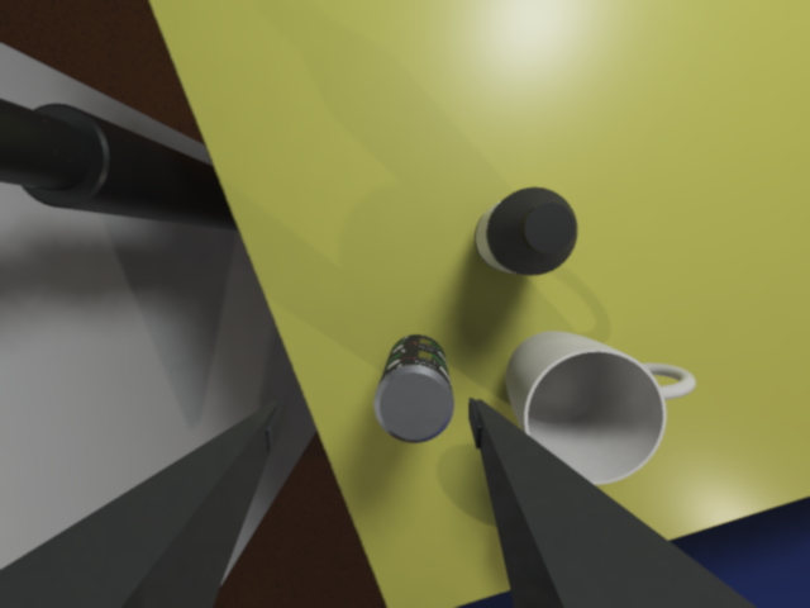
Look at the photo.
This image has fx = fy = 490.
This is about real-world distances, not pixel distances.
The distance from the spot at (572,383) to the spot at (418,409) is 7.5 in.
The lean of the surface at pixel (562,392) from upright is 90 degrees.
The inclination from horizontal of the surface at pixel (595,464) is 89 degrees.
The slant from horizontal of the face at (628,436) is 89 degrees.
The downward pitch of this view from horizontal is 84 degrees.
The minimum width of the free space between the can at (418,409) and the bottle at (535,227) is 3.3 in.
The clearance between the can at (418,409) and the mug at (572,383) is 2.0 in.
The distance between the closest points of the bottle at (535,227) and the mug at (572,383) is 2.2 in.
